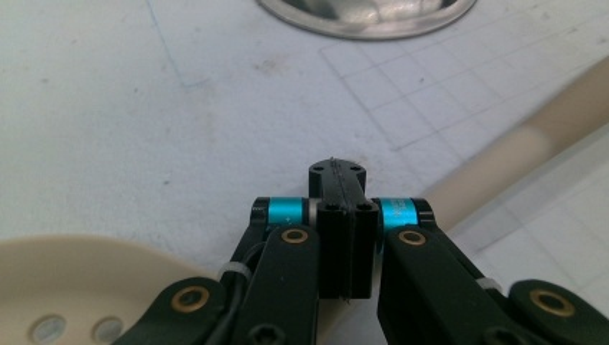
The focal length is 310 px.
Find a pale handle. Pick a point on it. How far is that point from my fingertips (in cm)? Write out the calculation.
Where the fingertips would meet: at (333, 189), depth ≈ 11.2 cm
Pale handle: at (517, 157), depth ≈ 12.3 cm
Ahead = object depth - fingertip depth = 12.3 - 11.2 = 1.1 cm
Right of the fingertips ≈ 7.5 cm
Down from the fingertips ≈ -1.2 cm
Straight-line distance = sqrt(ahead^2 + right^2 + down^2) = sqrt(1.1^2 + 7.5^2 + (-1.2)^2) = 7.7 cm
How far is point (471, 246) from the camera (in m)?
0.106
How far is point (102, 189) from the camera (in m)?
0.120
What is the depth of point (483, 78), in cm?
15.0
